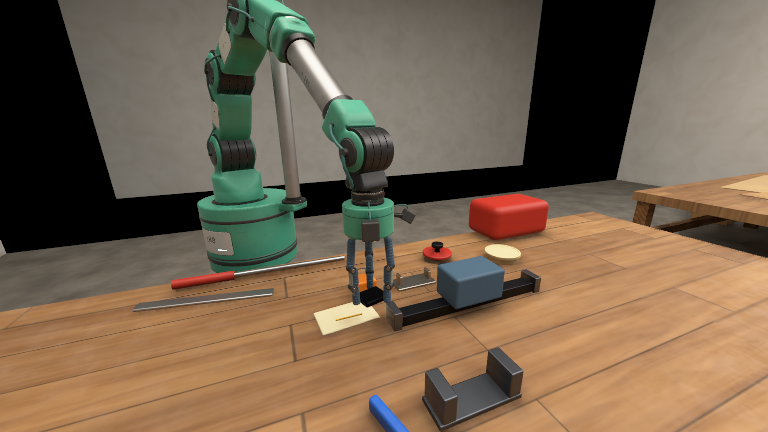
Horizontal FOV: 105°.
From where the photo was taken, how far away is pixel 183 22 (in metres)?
5.303

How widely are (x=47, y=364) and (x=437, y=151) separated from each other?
7828mm

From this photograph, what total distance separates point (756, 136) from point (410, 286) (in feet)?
23.255

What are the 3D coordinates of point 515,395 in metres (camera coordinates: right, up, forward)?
(0.218, -0.298, 0.492)

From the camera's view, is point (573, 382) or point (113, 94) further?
point (113, 94)

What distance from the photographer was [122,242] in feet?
11.492

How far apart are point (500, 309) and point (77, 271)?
3.823 m

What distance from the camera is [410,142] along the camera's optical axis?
7.514 metres

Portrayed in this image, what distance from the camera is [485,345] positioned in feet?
2.036

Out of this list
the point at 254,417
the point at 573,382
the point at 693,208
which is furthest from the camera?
the point at 693,208

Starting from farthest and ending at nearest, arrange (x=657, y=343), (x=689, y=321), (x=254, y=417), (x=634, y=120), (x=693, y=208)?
(x=634, y=120) > (x=693, y=208) > (x=689, y=321) > (x=657, y=343) > (x=254, y=417)

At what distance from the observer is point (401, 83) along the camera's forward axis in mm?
7019

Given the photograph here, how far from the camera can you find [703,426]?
0.450 meters

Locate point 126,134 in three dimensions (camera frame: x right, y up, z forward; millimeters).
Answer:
(-4727, 1496, 5445)

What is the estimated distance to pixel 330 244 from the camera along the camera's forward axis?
334.2cm

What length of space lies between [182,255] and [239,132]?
8.999 ft

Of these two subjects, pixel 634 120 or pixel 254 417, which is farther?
pixel 634 120

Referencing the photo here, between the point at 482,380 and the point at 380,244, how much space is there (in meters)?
2.801

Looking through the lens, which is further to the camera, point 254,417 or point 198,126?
point 198,126

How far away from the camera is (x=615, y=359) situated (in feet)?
1.898

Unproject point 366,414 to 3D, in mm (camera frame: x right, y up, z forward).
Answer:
(-28, -320, 478)

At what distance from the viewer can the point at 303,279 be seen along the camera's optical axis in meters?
0.897

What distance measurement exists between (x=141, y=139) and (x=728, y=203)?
315.20 inches
